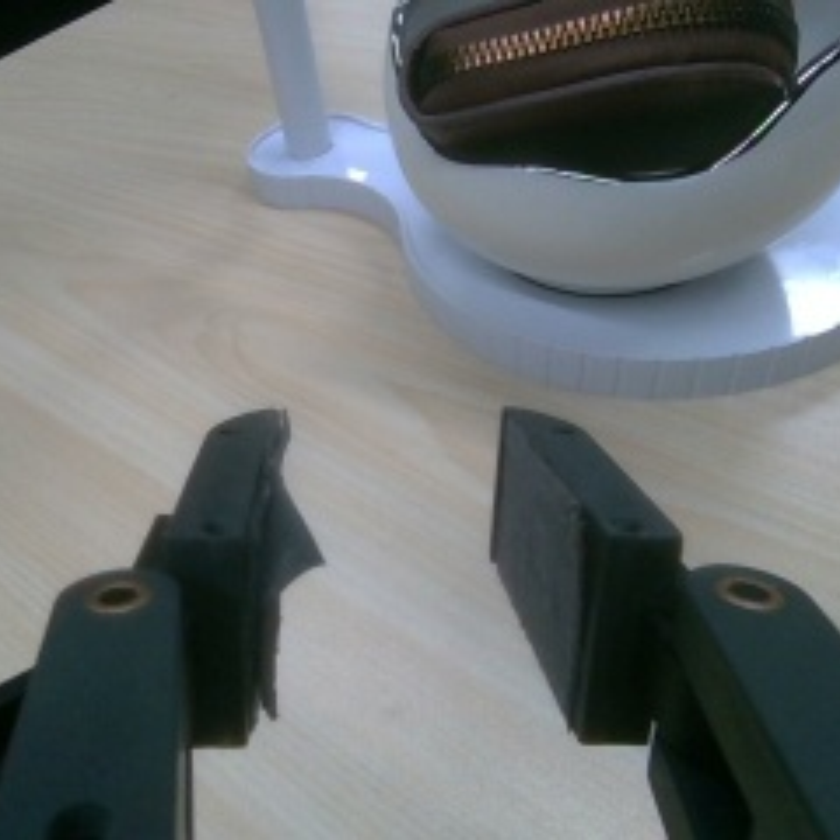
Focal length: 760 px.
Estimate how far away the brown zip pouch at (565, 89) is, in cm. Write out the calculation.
Actual size ≈ 8.7 cm
Endpoints: (400, 89), (789, 89)
Size in pixels = 789 - 400 = 389 px
Distance from the camera = focal length * actual size / size in pixels = 760 * 8.7 / 389 = 17.0 cm
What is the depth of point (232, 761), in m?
0.17
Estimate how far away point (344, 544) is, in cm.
20.7
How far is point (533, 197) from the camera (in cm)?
19.2
